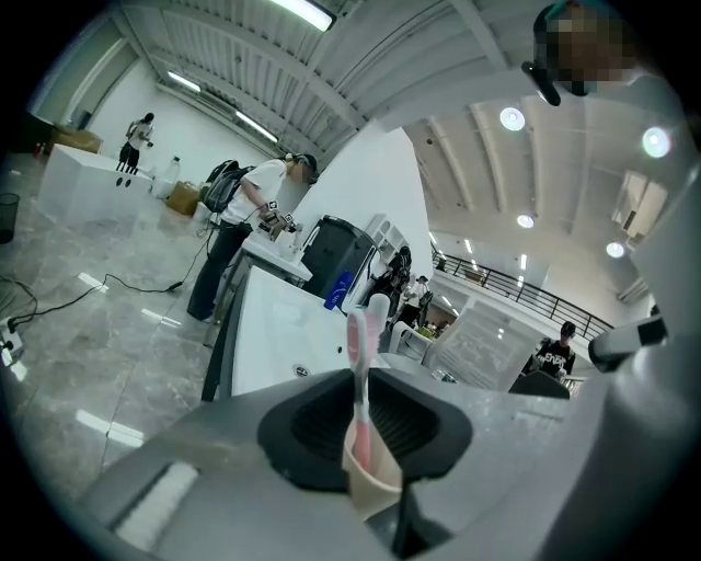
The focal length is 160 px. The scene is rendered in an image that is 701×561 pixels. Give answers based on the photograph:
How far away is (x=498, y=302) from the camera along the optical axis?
4.177 m

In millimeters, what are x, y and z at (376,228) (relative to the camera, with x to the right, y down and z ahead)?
(370, -1021, 2848)

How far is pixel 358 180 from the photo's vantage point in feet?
7.887

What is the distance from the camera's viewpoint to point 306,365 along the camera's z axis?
0.271 metres

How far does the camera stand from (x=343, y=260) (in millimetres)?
1461

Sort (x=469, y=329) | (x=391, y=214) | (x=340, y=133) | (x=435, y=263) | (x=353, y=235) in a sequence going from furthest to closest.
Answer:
(x=435, y=263)
(x=391, y=214)
(x=340, y=133)
(x=353, y=235)
(x=469, y=329)

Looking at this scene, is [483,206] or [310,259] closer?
[310,259]

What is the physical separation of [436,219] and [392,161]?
5.287 metres

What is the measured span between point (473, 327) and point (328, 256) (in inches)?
48.61

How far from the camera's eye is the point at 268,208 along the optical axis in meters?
0.983

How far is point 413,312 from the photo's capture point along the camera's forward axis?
329.1 cm

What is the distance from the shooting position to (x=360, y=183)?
2.454 m

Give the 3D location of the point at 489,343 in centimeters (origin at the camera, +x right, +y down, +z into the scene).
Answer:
(67.8, 29.5, 68.0)

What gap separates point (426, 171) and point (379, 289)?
5.952 metres

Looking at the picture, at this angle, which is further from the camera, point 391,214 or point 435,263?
point 435,263

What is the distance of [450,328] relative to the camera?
2.862ft

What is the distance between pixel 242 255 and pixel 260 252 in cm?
10.6

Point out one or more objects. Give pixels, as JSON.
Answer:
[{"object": "small pale pink plastic cup", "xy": [382, 483]}, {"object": "slim pink plastic toothbrush", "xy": [360, 374]}]
